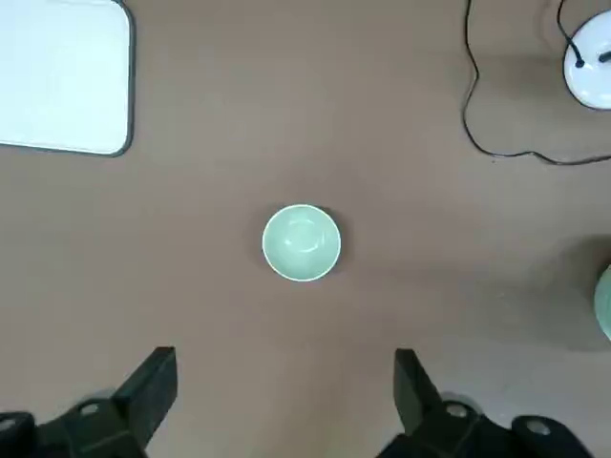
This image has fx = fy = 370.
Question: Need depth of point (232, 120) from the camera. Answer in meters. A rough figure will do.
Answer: around 0.60 m

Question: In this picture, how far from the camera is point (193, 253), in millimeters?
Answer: around 641 mm

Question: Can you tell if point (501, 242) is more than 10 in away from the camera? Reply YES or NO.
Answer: YES

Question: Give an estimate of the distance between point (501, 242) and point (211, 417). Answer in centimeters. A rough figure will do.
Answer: around 60 cm

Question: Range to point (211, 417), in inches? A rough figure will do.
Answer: around 27 in

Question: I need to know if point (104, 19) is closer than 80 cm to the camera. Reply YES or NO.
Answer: YES

